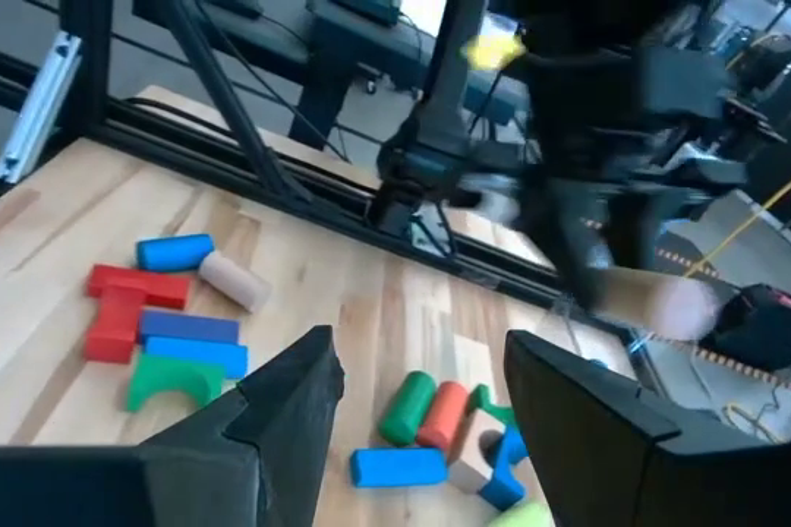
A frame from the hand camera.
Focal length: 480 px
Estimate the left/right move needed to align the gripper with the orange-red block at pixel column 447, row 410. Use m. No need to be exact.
0.04 to the right
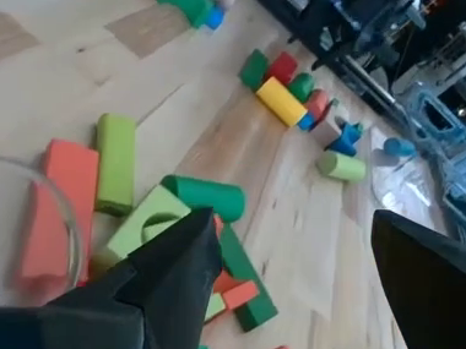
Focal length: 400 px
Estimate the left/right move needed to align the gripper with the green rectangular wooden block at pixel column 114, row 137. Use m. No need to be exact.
0.11 to the left
